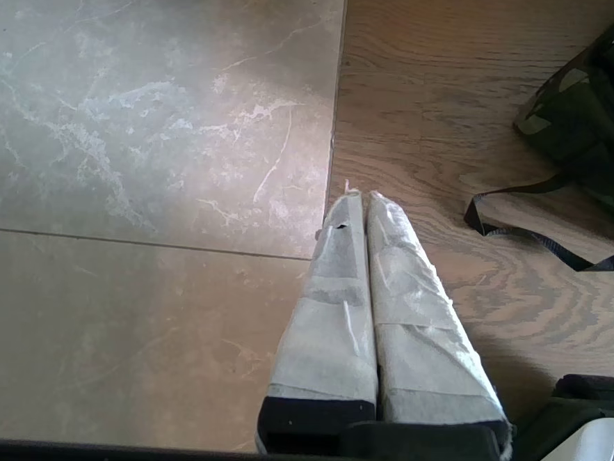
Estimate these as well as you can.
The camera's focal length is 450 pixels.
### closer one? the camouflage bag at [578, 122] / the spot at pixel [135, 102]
In the comparison between the camouflage bag at [578, 122] and the spot at pixel [135, 102], the closer to the camera is the camouflage bag at [578, 122].

